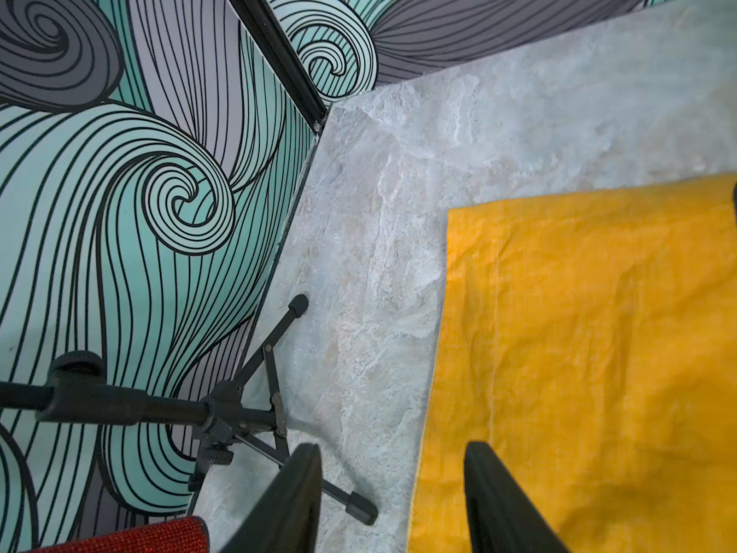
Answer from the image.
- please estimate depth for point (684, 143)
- About 0.227 m.
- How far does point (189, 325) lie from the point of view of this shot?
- About 0.353 m.
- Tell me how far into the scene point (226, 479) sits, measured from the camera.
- About 0.278 m.
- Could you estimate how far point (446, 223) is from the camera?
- About 0.296 m.
